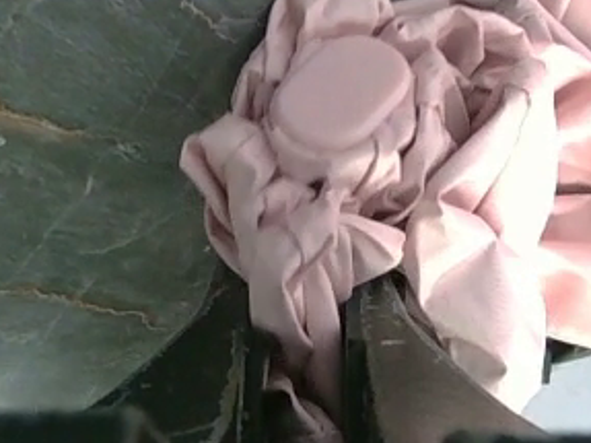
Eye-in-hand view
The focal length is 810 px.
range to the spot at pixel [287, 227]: 11.6 centimeters.
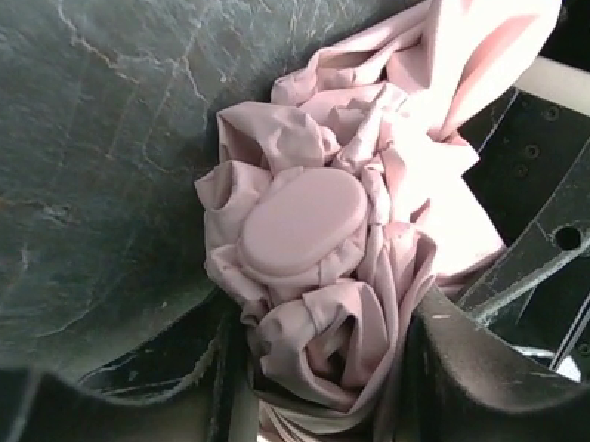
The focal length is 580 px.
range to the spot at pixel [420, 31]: 13.9 centimeters.
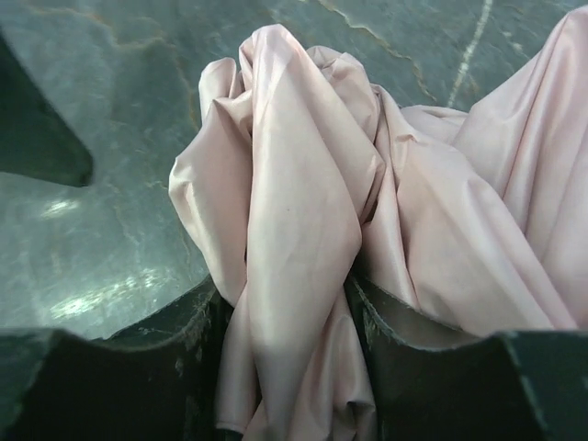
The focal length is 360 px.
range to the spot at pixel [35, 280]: 22.8 centimeters.
